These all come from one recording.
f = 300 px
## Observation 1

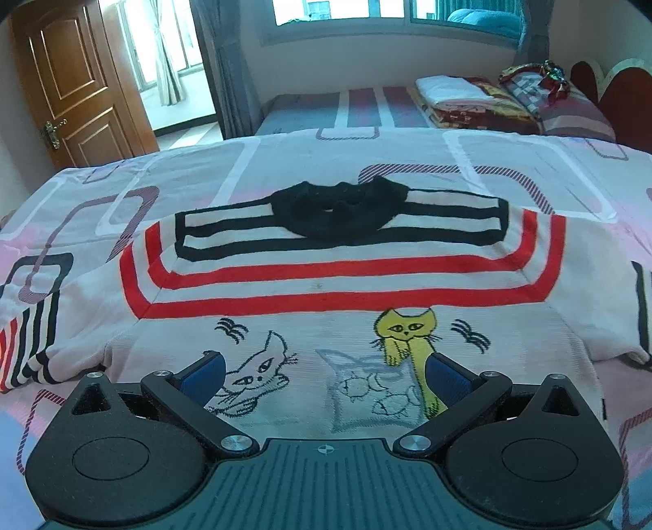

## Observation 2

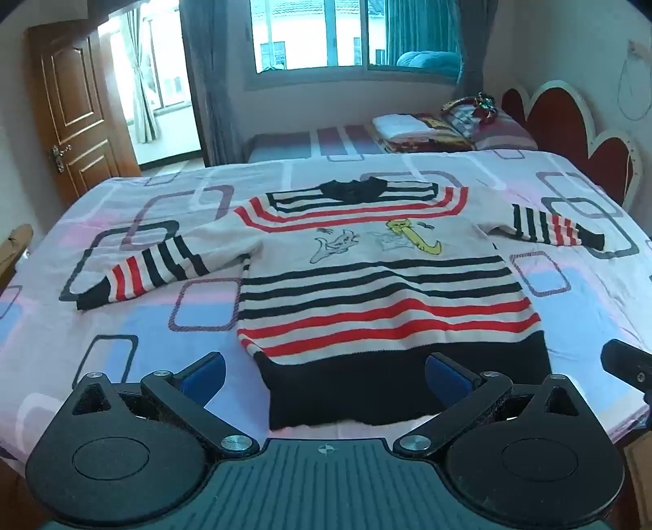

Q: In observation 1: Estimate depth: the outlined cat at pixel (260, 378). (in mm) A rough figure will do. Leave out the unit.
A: 209
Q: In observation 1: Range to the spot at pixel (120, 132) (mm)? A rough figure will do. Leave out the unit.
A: 1607
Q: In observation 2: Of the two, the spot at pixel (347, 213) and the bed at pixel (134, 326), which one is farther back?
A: spot at pixel (347, 213)
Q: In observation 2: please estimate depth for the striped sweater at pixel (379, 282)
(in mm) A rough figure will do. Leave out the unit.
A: 433
